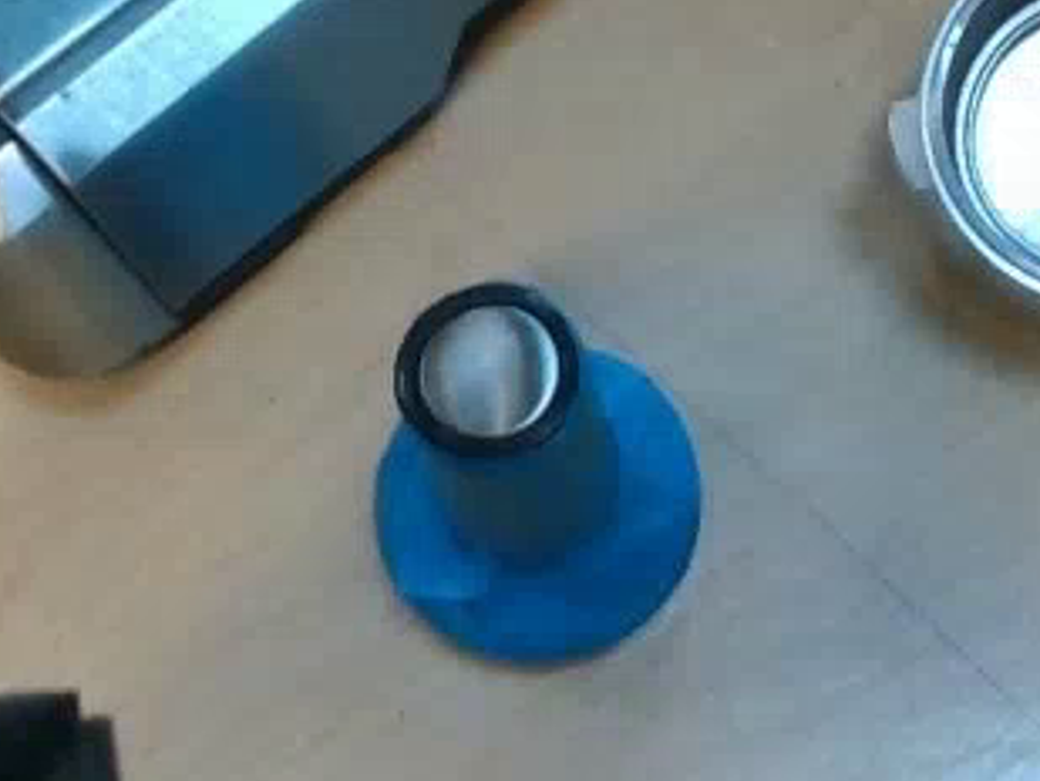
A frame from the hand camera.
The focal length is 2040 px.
the blue tamper width, estimated: 4.9 centimeters
estimated depth of the blue tamper: 26.4 centimeters
